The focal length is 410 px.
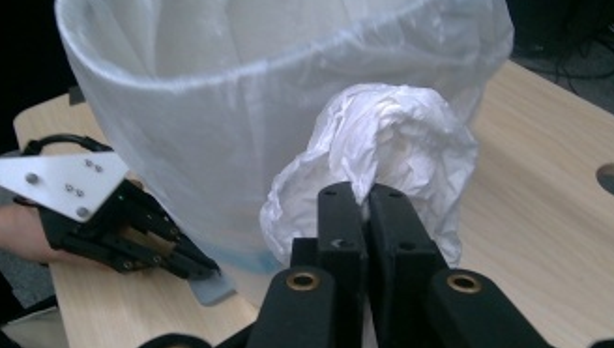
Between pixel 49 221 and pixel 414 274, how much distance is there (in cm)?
30.8

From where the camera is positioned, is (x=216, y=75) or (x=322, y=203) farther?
(x=216, y=75)

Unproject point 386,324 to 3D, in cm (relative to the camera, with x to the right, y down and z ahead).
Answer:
(1.6, 2.9, 7.8)

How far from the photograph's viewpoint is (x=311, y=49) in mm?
163

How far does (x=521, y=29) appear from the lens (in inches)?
60.80

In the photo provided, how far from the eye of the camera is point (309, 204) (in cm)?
13.7

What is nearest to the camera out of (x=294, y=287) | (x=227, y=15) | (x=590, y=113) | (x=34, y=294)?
(x=294, y=287)

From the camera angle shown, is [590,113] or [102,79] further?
[590,113]

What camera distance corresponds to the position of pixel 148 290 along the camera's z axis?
368 mm

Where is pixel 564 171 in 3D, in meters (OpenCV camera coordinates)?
(0.265, -0.003, 0.410)

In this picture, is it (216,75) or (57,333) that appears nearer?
(216,75)

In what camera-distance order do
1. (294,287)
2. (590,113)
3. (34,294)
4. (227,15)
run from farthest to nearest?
(34,294)
(590,113)
(227,15)
(294,287)

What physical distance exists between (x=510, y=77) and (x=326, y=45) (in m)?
0.440

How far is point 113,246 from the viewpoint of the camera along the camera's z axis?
0.316 metres

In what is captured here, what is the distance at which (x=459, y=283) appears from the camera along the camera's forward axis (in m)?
0.070

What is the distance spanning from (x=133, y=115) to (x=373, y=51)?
0.339ft

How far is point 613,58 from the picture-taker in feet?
5.143

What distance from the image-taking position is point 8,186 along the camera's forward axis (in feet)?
0.819

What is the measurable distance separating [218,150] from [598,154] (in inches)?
16.70

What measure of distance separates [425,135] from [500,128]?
382mm

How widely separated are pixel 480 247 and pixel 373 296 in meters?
0.312

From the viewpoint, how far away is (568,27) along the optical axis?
1.434 m

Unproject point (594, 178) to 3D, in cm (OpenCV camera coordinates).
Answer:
(29.0, 0.5, 40.0)
